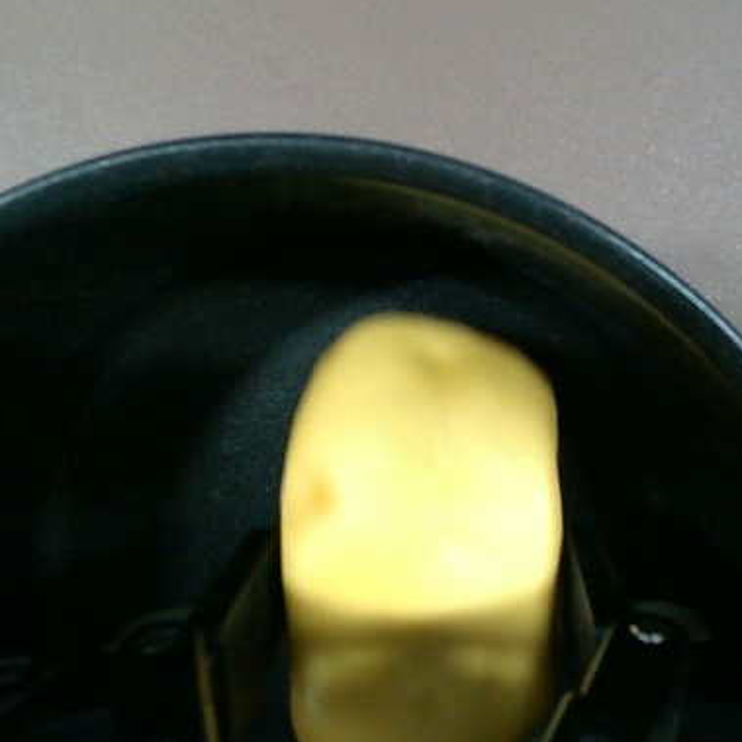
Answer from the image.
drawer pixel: Not in view
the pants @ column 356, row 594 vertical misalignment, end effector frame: Not found
yellow-orange potato (x, y): column 416, row 537
